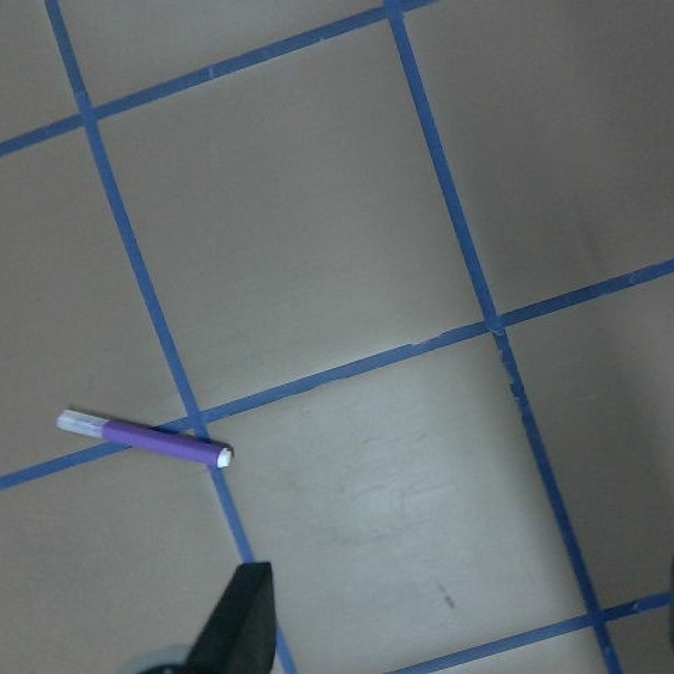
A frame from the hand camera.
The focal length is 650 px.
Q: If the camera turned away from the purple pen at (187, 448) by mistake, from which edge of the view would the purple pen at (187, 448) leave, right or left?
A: Left.
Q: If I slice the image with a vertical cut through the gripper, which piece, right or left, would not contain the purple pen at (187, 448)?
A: Right.
